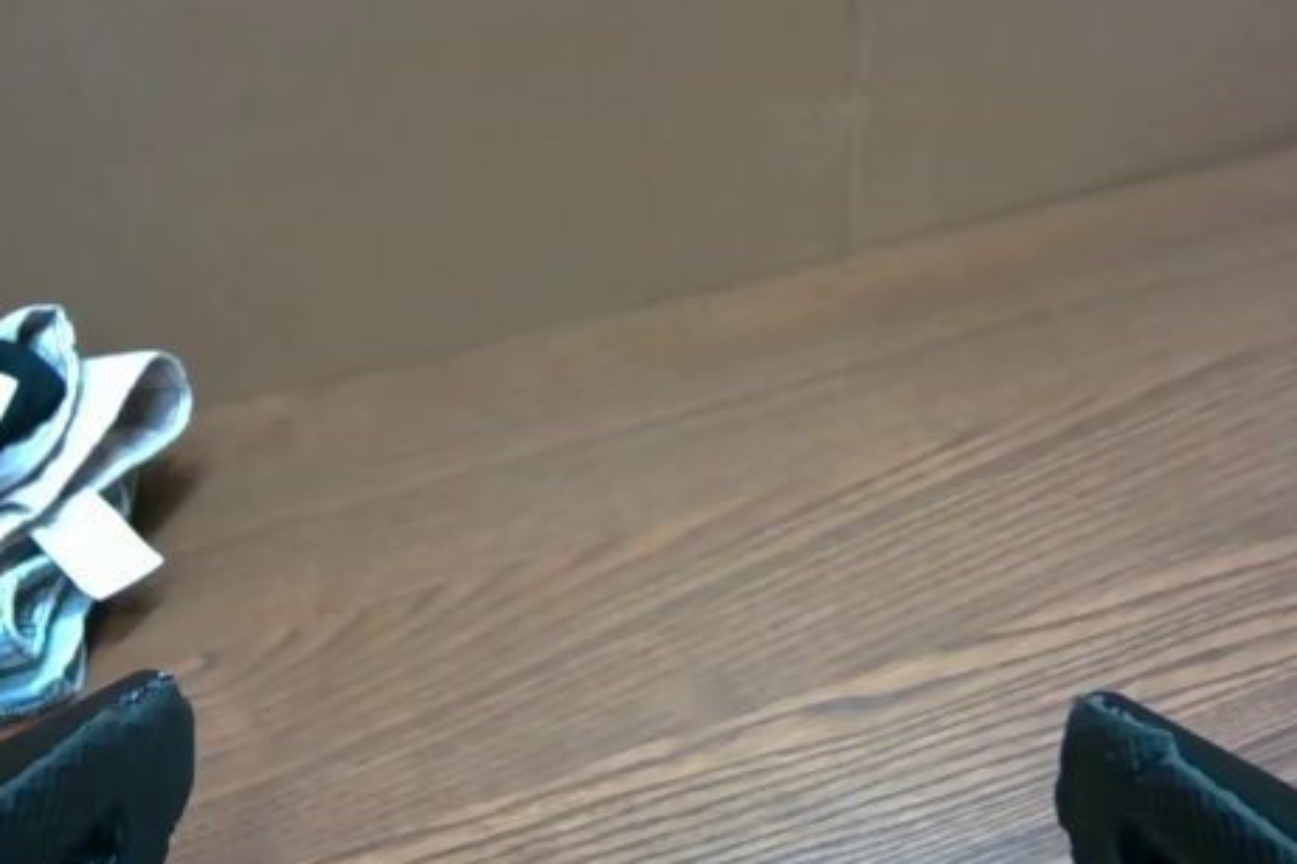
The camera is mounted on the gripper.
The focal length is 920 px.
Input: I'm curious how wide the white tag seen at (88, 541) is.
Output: roughly 1.8 inches
